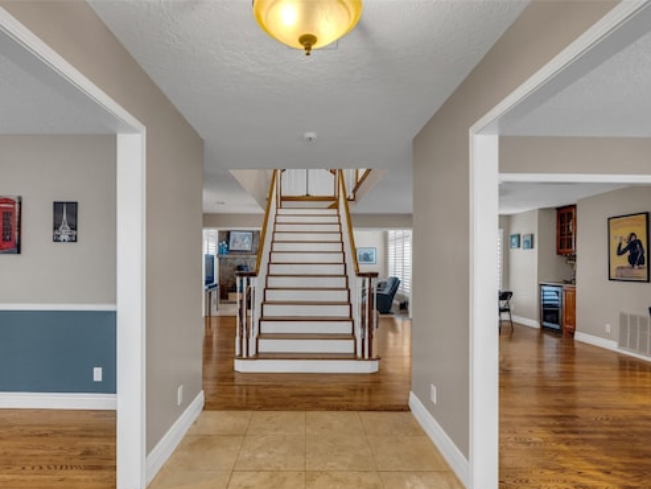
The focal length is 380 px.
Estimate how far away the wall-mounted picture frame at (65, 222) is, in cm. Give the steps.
Endpoints: (65, 201), (65, 242)
True size ≈ 34.7 cm
Apparent size = 242 − 201 = 41 px
Distance = focal length × true size / apparent size = 380 × 34.7 / 41 = 321.6 cm
